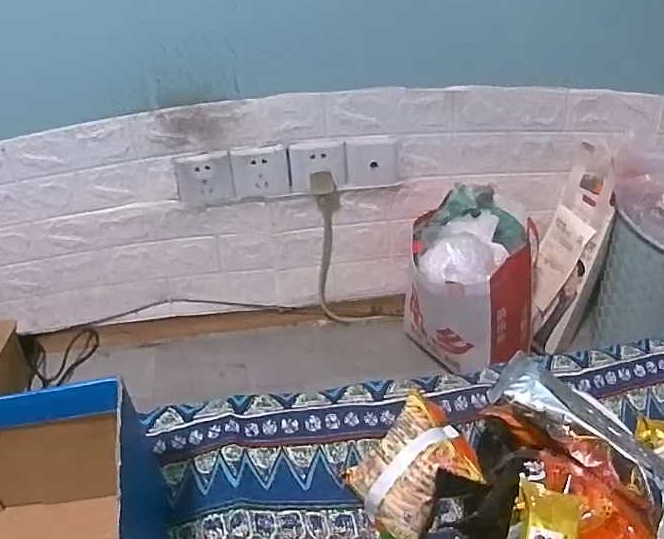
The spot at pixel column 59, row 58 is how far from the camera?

76 cm

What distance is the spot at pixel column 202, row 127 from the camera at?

87 cm

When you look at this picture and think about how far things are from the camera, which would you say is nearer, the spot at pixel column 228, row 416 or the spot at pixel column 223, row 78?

the spot at pixel column 228, row 416

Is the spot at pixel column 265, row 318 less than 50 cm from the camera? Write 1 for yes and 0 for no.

0

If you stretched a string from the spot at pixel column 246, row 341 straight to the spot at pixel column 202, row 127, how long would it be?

39 cm

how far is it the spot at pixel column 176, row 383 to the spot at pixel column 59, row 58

55 cm

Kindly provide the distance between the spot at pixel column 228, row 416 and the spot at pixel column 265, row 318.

65 cm

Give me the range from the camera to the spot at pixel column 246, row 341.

106 cm

